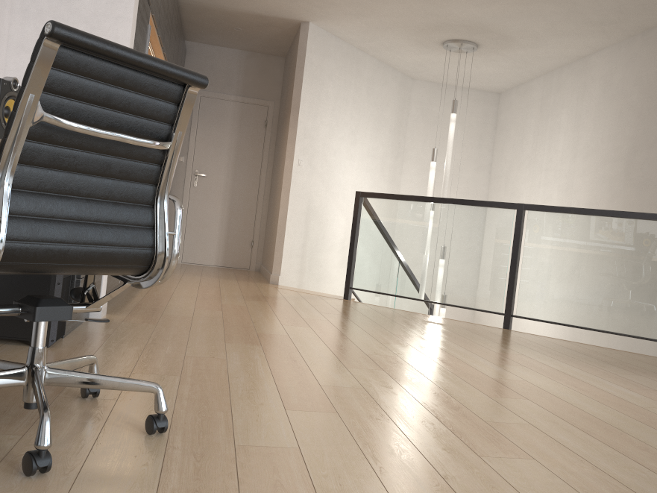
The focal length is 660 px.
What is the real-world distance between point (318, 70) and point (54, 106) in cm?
562

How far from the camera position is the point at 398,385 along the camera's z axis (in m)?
2.78

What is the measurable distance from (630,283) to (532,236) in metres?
0.80

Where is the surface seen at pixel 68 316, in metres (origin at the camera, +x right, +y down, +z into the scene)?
(-0.69, 0.19, 1.78)

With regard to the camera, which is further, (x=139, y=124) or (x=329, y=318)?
(x=329, y=318)

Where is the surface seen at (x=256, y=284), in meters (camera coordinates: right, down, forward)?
(-0.71, 0.37, 6.56)

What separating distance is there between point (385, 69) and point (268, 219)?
2313 mm

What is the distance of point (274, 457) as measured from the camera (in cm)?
177

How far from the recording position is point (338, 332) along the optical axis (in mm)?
4068

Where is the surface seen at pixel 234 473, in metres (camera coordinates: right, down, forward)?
(-0.23, 0.55, 1.63)

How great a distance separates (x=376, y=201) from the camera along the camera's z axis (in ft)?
19.5

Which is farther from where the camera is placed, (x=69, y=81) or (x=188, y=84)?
(x=188, y=84)

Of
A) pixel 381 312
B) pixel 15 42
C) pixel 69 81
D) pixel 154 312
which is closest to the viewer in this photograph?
pixel 69 81

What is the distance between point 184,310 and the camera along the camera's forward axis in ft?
14.0

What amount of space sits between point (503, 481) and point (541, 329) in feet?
18.3

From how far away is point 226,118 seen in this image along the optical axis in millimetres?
8176

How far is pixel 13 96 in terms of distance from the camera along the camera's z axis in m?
2.83

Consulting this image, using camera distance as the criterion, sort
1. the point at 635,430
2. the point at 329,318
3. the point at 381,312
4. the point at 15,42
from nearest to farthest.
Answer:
the point at 635,430, the point at 15,42, the point at 329,318, the point at 381,312

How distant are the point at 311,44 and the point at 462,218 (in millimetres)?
2602

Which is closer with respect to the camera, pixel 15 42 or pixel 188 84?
pixel 188 84

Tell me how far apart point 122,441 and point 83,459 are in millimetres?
158

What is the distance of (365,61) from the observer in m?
7.61

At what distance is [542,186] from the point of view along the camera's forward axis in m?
7.33
